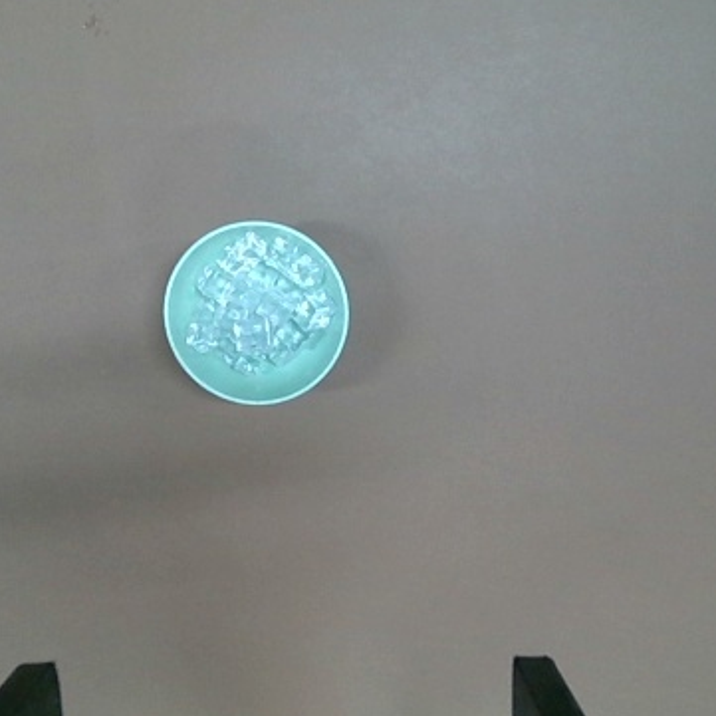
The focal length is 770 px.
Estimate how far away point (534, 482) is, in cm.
64.5
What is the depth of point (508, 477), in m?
0.644
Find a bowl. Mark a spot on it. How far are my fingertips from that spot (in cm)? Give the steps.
Where the fingertips would meet: at (287, 673), depth ≈ 16.4 cm
Bowl: at (187, 342), depth ≈ 57.6 cm
Forward = object depth - fingertip depth = 57.6 - 16.4 = 41.2 cm
Right of the fingertips ≈ -10.2 cm
Down from the fingertips ≈ -9.9 cm
Total distance = sqrt(forward^2 + right^2 + down^2) = sqrt(41.2^2 + (-10.2)^2 + (-9.9)^2) = 43.6 cm
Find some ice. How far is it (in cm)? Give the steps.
Position in the image: (258, 302)
Edges: (216, 350), (311, 254)
Apparent size = sqrt((311 - 216)^2 + (350 - 254)^2) = 135 px
Real size ≈ 10.2 cm
Depth = focal length * real size / apparent size = 770 * 10.2 / 135 = 58.2 cm
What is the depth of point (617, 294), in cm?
60.9
